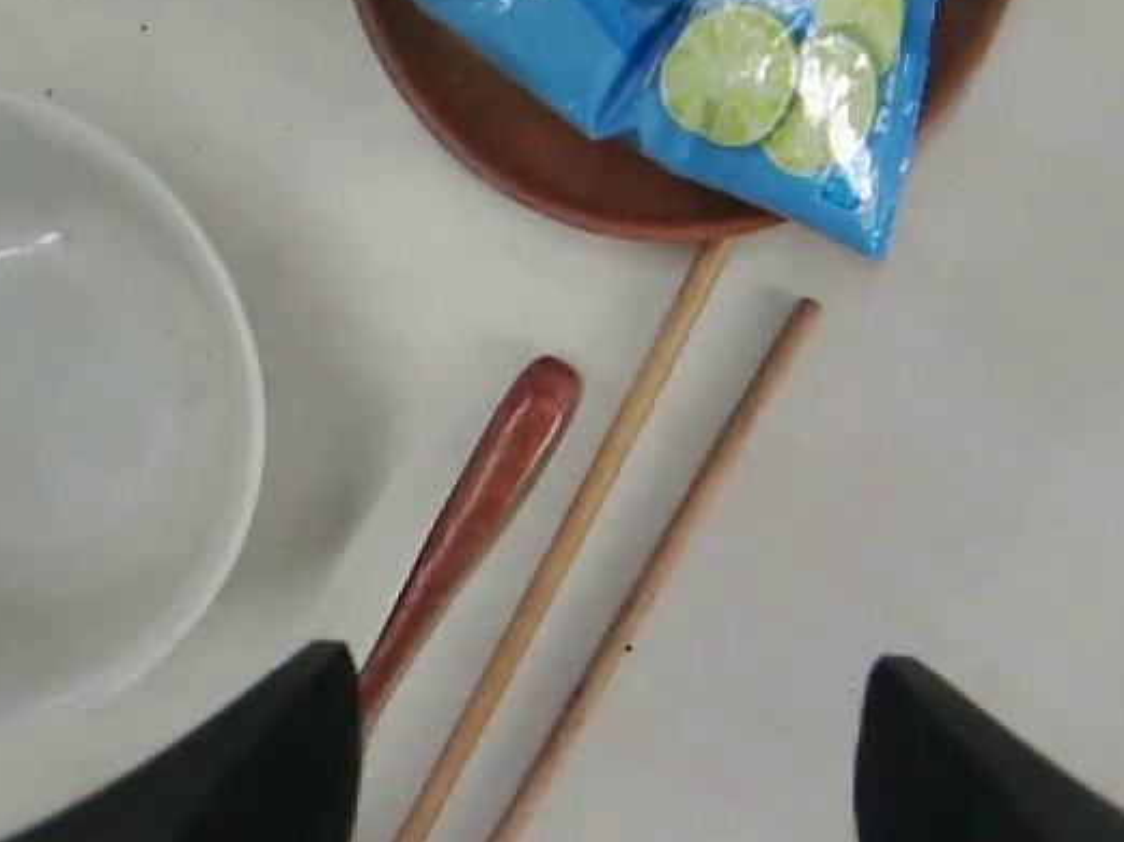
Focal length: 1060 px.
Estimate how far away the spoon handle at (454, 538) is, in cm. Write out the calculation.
Actual span: about 1.4 cm
Edges: (434, 527), (483, 555)
Span in pixels = sqrt((483 - 434)^2 + (555 - 527)^2) = 56 px
Depth = focal length * actual span / span in pixels = 1060 * 1.4 / 56 = 26.5 cm
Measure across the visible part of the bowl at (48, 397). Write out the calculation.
Actual span: about 11.5 cm
Edges: (80, 123), (80, 703)
Span in pixels = 703 - 123 = 580 px
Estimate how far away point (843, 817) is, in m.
0.271
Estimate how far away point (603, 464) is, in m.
0.259
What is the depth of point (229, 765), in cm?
8.9
